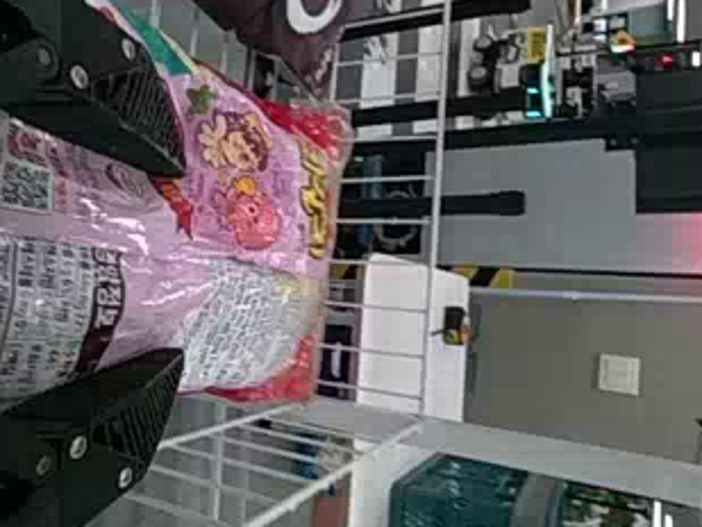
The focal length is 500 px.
<question>Could you check which is nearer to the camera, the spot at column 478, row 232 or the pink bag at column 141, row 203? Answer in a sentence.</question>
<answer>Pretty sure it's the pink bag at column 141, row 203.</answer>
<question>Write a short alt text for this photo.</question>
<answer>Robot gripper at a pink cartoon package</answer>
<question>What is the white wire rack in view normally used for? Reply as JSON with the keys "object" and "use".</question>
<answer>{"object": "white wire rack", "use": "holding or displaying items"}</answer>
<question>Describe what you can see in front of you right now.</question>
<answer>A shiny pink package with cartoon characters and printed text sits between two black gripper fingers, next to a white wire rack. Behind it are a grey wall with a square white switch plate and some black equipment with small glowing lights. The whole view appears turned on its side.</answer>
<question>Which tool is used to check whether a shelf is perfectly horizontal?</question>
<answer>A spirit level</answer>
<question>how far apart the pink bag at column 141, row 203 and the spot at column 478, row 232
Answer in a sentence.</question>
<answer>I'd say 1821 millimeters.</answer>
